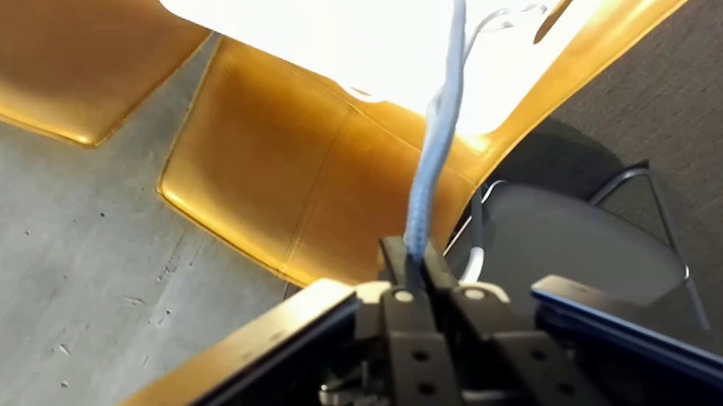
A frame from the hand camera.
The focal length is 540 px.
Query: Which of these two is further from the camera: the spot at pixel [126, 356], the smooth grey seat at [576, 240]?
Result: The smooth grey seat at [576, 240].
Query: What's the depth of the spot at pixel [258, 120] in this frame?
Result: Around 67.5 cm.
Query: Is the spot at pixel [537, 343] at less than 20 cm from the camera?
Result: Yes.
Query: Is the spot at pixel [563, 119] in front of the spot at pixel [640, 247], as seen from the camera?
Result: No.
Query: Could you check which is nearer to the camera, the spot at pixel [427, 273] or the spot at pixel [706, 256]?
Result: The spot at pixel [427, 273].
